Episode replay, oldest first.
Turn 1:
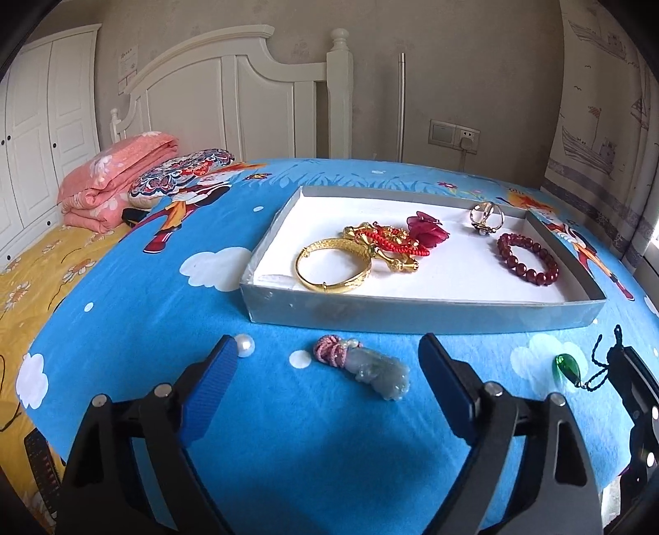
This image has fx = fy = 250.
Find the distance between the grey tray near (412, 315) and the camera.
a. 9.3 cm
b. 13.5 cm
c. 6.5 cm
b
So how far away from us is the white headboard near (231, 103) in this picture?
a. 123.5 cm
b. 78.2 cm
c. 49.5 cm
b
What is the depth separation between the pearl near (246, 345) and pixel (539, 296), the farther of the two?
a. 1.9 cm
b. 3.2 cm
b
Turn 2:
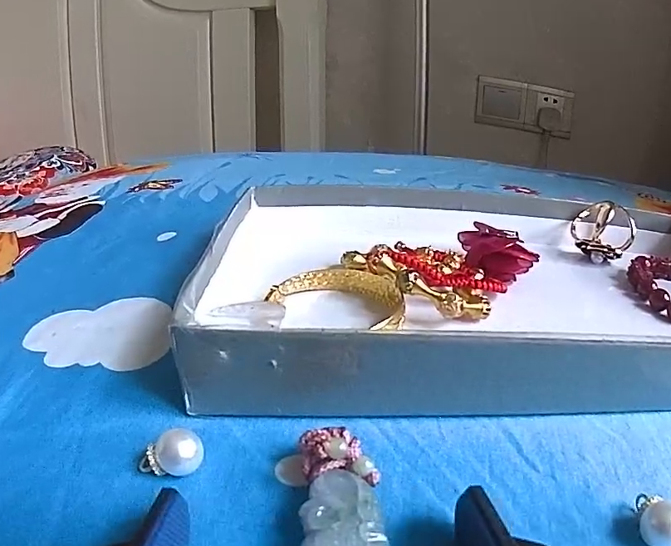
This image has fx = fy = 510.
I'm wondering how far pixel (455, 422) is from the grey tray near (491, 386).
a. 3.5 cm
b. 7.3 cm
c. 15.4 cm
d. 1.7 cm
d
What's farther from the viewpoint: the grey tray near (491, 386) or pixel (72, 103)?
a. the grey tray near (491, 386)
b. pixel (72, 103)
b
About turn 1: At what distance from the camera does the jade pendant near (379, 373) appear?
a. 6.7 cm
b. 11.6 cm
b
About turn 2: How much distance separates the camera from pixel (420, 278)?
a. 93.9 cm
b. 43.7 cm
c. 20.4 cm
c
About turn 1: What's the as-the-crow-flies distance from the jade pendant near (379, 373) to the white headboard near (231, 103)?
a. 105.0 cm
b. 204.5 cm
a
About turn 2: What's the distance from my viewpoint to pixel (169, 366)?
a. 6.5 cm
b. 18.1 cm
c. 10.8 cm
b
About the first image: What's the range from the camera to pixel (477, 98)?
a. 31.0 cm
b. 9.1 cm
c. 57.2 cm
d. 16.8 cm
c
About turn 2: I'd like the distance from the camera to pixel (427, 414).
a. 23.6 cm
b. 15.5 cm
b
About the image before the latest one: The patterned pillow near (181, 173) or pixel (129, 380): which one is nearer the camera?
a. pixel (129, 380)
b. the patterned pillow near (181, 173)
a
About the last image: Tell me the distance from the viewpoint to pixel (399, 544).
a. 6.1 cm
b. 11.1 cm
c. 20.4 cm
b
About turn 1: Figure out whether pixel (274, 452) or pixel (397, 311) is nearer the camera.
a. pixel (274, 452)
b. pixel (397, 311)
a
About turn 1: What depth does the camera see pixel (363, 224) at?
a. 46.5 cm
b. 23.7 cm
b
